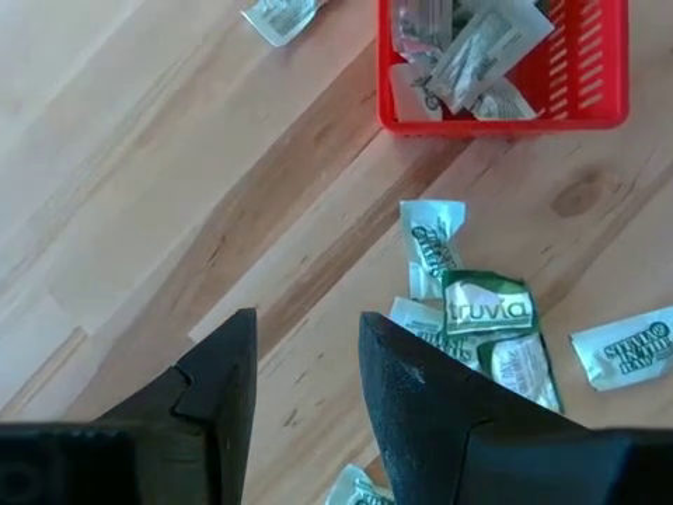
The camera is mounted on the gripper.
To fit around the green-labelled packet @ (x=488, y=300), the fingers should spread 3 centimeters.
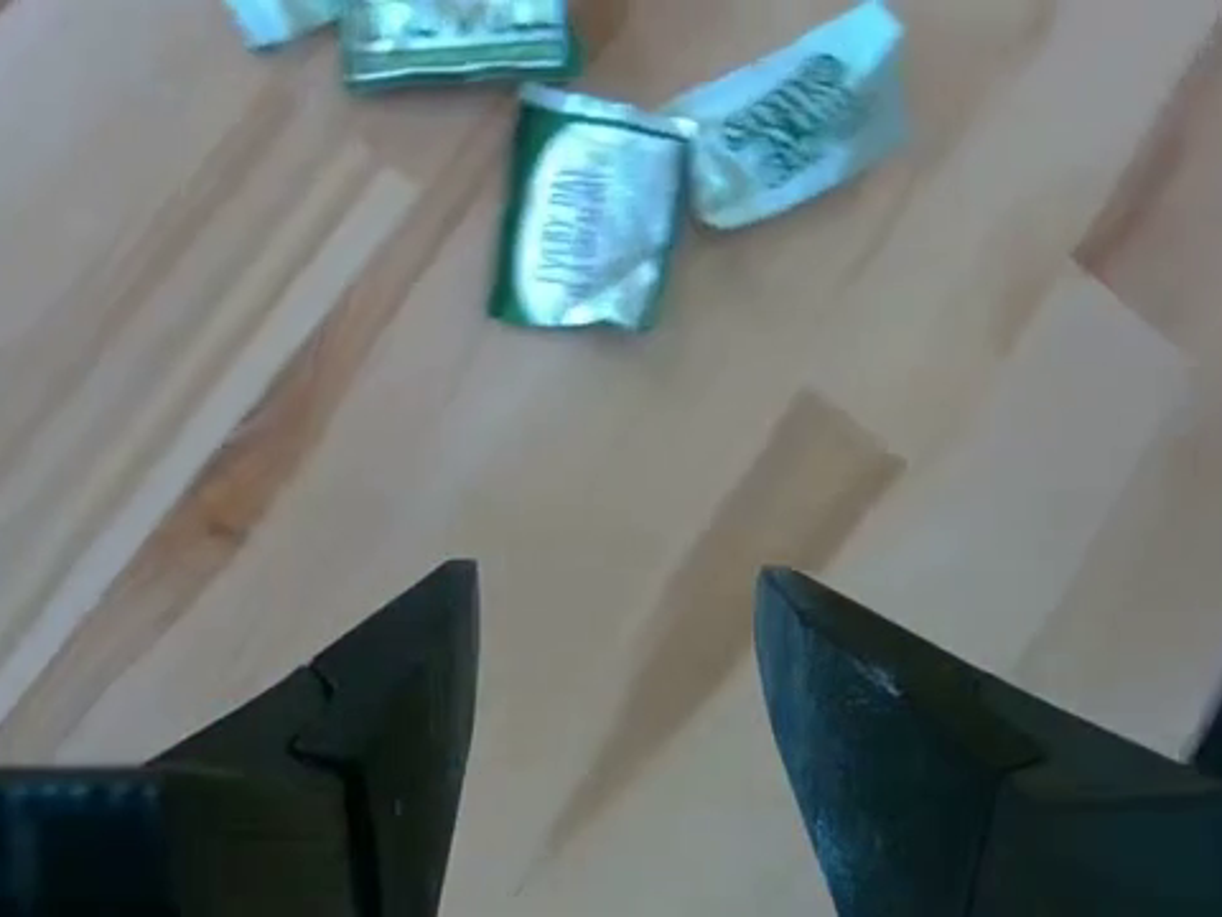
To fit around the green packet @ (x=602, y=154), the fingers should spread 4 centimeters.
